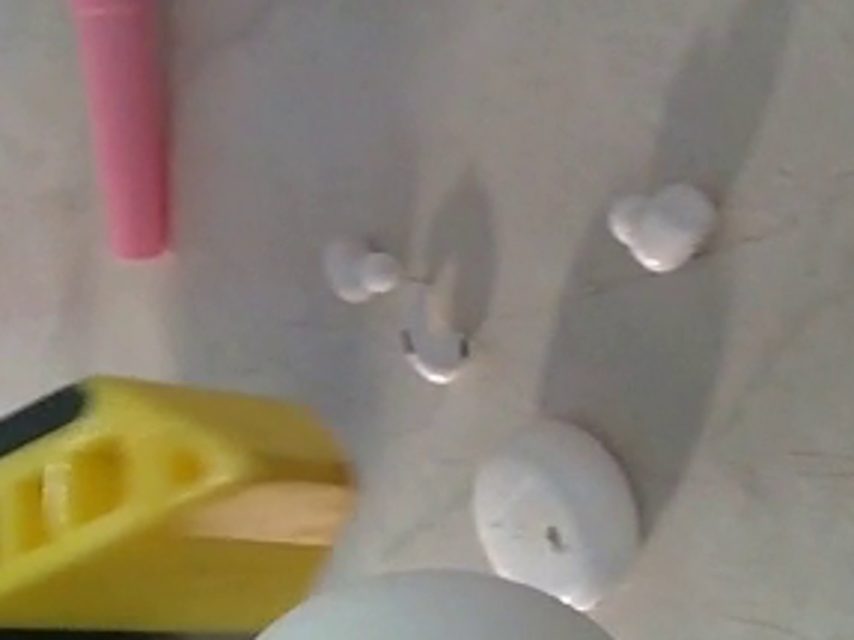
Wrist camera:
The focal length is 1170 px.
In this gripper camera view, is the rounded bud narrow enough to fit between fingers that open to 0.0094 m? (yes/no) No.
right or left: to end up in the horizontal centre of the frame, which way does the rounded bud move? left
